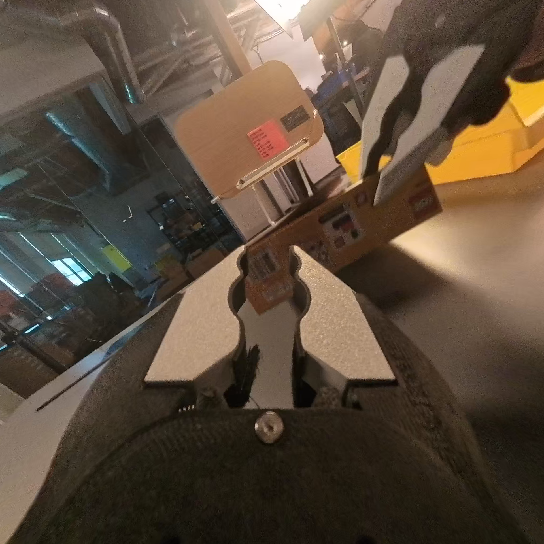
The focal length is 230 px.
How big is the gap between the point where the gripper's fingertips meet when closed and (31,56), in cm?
335.8

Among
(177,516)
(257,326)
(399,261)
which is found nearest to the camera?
(177,516)

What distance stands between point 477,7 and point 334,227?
0.146 meters

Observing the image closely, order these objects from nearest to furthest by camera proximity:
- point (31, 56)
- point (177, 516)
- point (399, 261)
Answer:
point (177, 516), point (399, 261), point (31, 56)

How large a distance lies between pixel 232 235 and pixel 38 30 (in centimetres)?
320.0

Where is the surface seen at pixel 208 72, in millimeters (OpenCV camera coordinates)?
(-1019, -3189, 3657)

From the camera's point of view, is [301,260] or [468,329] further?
[468,329]

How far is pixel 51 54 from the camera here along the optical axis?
2.039 meters

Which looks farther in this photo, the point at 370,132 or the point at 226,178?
the point at 226,178

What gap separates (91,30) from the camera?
207.2 centimetres

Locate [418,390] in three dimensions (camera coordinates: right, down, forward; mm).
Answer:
(39, 32, 61)

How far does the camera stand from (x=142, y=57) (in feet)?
8.974

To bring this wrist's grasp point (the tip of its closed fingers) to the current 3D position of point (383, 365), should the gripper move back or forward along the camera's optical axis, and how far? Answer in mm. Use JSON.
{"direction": "back", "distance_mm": 84}

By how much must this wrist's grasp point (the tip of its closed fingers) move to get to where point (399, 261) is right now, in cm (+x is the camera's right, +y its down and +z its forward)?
(13.9, 0.4, 9.8)

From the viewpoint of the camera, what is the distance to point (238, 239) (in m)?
4.477

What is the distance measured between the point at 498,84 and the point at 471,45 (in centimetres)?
3.1

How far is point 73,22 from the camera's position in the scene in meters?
1.936

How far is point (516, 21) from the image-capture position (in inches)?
4.81

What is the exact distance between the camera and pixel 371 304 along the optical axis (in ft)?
0.296

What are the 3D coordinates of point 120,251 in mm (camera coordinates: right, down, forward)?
(-3221, -432, 4863)

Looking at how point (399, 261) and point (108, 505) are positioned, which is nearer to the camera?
point (108, 505)

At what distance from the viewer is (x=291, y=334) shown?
24.5cm

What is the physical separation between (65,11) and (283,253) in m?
3.251

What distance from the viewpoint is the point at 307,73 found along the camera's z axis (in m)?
4.893

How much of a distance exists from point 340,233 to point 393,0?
5.724 metres

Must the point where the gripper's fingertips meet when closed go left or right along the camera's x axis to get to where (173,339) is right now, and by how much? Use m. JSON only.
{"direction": "left", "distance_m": 0.032}

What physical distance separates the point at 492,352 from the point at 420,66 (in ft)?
0.675
